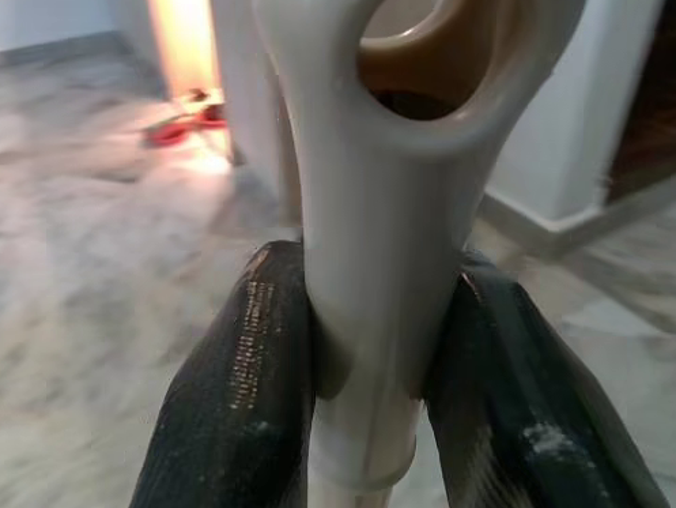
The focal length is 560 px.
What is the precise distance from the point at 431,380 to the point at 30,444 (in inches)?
42.22

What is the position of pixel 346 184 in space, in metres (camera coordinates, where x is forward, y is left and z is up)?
(0.061, -0.001, 0.008)

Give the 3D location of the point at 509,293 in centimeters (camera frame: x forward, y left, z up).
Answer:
(7.5, -2.3, -0.5)

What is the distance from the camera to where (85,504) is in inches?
34.86

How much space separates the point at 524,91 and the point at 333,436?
6.5 centimetres

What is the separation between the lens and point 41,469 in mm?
928

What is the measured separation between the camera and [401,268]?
0.07 m

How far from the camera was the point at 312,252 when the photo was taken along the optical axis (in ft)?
0.24

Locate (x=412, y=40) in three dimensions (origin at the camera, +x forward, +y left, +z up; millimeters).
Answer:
(60, -8, 24)

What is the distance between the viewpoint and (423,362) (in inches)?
3.20

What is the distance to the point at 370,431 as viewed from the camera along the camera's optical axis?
0.311ft

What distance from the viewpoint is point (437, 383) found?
8.3cm

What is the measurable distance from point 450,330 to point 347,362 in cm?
1.5

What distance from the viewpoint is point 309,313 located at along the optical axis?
0.250ft

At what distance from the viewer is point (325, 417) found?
93mm
